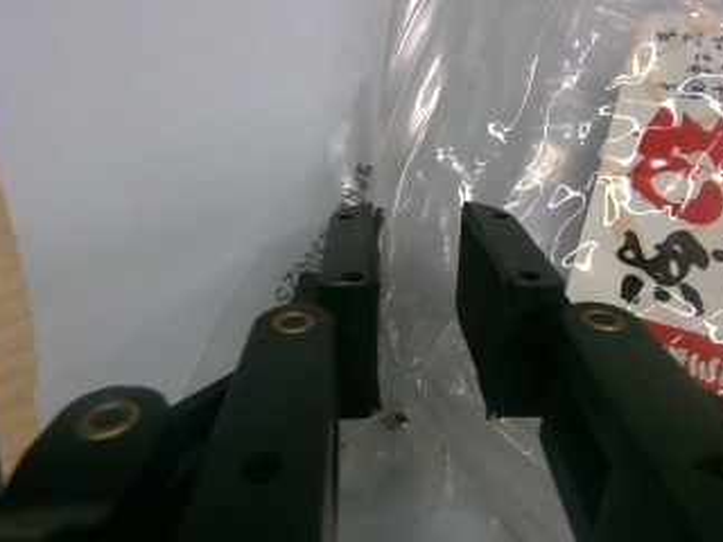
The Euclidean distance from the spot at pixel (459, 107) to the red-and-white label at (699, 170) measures six centimetres.
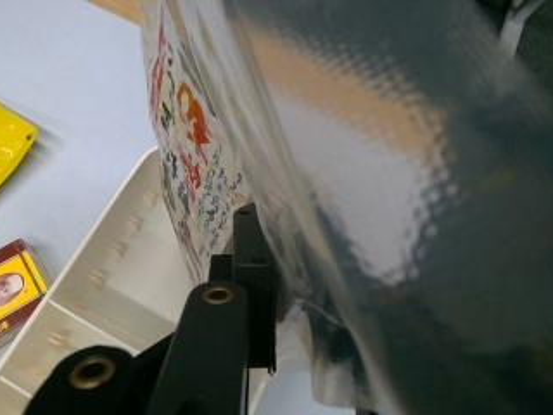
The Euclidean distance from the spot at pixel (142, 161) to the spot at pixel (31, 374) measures sixteen centimetres.
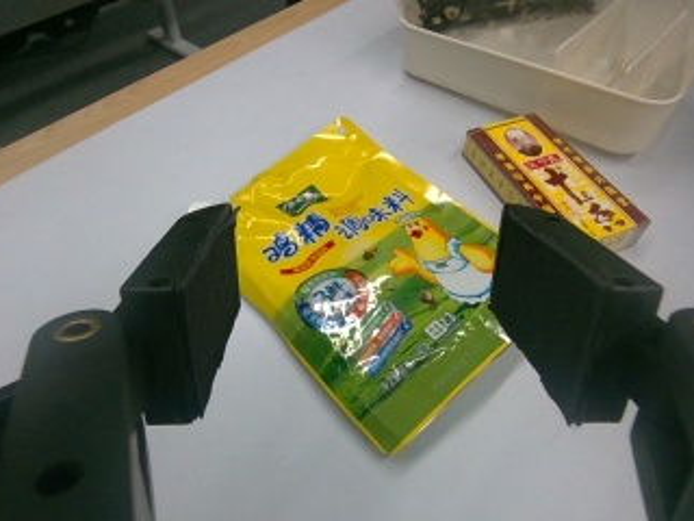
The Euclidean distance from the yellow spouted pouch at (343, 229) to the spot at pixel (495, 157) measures twelve centimetres.
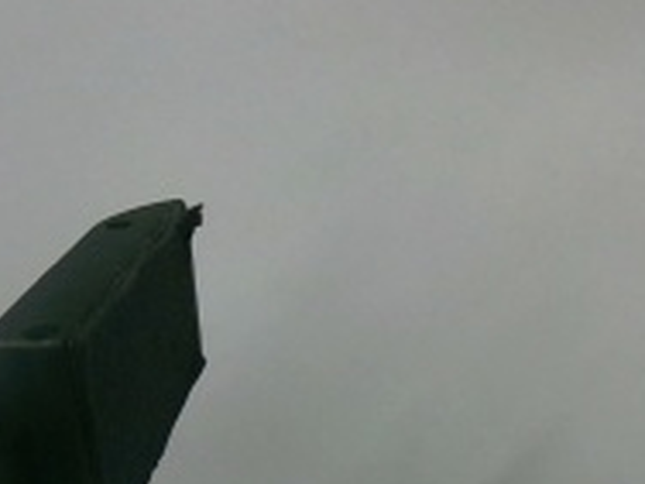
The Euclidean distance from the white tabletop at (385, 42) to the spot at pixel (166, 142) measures eight centimetres.
